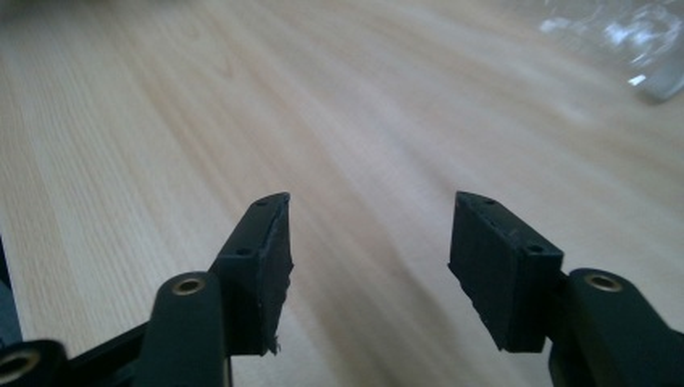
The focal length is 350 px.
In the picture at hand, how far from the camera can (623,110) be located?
0.508 ft

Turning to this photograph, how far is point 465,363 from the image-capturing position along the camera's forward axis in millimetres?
108

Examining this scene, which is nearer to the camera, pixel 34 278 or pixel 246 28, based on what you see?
pixel 34 278

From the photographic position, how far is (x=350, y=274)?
0.126 metres

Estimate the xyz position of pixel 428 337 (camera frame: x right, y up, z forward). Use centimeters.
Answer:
(2.8, -4.7, 11.3)

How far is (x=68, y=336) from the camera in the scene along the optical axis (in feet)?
0.405

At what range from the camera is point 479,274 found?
83 mm

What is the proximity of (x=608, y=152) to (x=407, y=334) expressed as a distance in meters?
0.113

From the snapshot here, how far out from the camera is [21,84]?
0.206 m

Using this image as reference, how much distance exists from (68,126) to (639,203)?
263 millimetres

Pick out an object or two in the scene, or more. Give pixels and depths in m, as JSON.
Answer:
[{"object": "pouch", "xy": [629, 37], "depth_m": 0.179}]

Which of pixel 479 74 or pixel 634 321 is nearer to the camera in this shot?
pixel 634 321

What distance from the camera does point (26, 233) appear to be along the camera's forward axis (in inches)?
5.85

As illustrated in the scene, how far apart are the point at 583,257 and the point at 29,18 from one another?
14.11 inches

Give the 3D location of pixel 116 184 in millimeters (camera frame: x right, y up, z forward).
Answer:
(-102, 4, 158)

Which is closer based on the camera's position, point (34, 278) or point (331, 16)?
point (34, 278)

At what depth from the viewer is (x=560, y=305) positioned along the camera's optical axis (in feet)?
0.216
